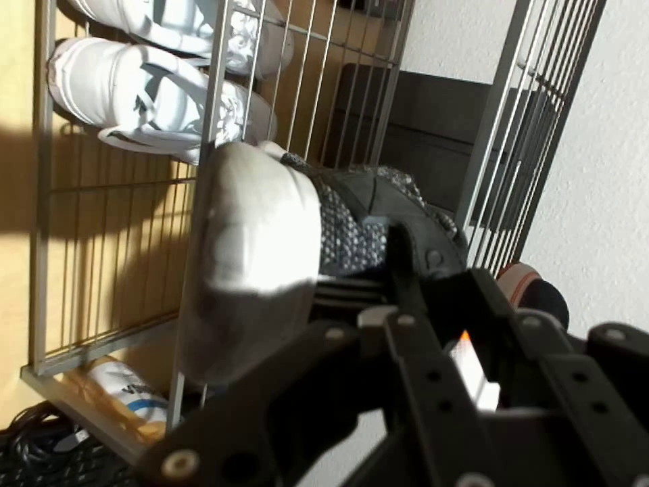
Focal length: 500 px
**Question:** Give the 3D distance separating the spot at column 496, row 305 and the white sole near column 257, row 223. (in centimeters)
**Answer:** 7.4

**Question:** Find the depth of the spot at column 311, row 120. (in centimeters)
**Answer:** 87.2

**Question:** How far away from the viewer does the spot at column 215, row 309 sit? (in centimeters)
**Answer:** 15.3

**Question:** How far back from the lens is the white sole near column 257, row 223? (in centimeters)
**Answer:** 15.2

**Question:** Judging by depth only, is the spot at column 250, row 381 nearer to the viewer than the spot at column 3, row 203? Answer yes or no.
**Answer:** yes

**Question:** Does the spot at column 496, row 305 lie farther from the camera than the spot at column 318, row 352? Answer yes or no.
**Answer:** yes

